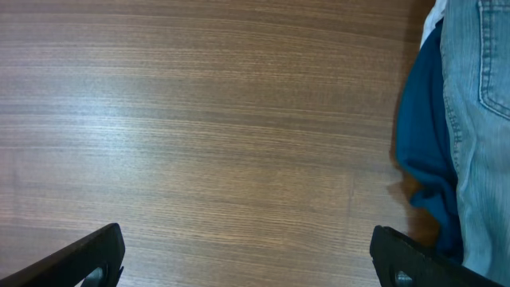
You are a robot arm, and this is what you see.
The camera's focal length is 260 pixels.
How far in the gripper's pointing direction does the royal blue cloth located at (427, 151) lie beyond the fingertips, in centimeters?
19.2 cm
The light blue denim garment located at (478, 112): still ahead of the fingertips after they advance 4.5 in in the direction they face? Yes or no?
Yes
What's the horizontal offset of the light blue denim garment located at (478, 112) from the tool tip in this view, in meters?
0.237 m to the right
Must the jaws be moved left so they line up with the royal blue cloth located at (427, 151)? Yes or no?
No
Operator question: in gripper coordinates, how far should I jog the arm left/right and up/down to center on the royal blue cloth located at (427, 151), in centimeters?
19.9 cm to the right / 6.0 cm down
